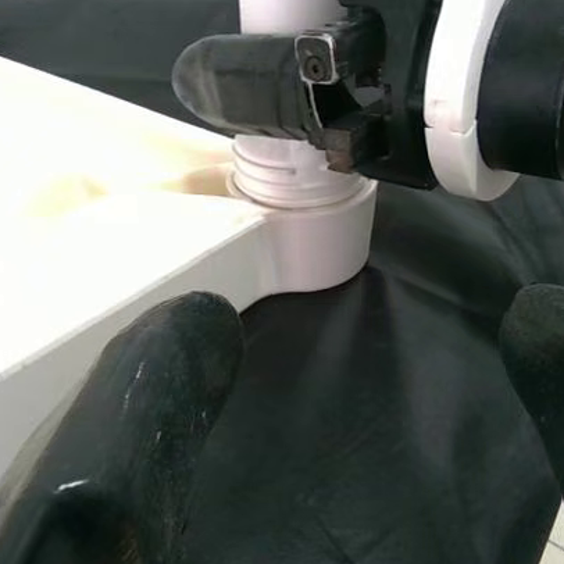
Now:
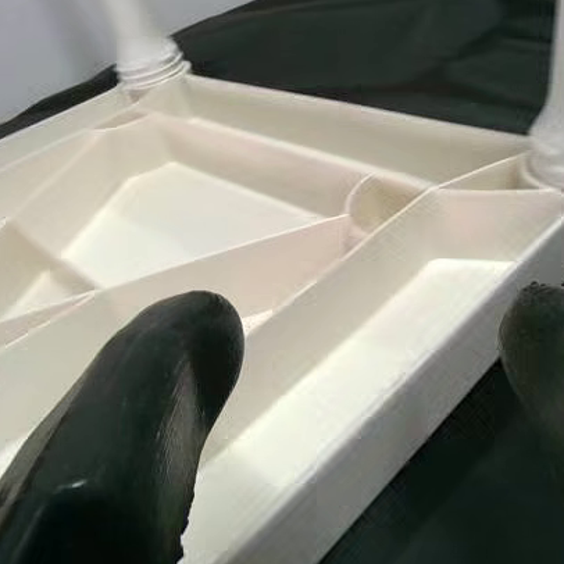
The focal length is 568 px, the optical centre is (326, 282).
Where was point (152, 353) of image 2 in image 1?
on the gripper
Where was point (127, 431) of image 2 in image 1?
on the gripper
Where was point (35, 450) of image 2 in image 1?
on the gripper
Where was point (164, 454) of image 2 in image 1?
on the gripper
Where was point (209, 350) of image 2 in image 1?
on the gripper
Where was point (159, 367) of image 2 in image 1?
on the gripper
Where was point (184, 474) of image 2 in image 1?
on the gripper
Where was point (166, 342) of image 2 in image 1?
on the gripper
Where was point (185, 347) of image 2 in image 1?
on the gripper
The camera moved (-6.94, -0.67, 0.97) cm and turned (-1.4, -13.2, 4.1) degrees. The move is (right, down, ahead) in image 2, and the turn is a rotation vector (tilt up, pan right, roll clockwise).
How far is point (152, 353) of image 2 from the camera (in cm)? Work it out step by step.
Same point in image 1: it moves with the camera, so can't triangulate
Depth ≈ 7.3 cm
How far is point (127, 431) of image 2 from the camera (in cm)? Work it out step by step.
Same point in image 1: it moves with the camera, so can't triangulate
Depth ≈ 6.1 cm
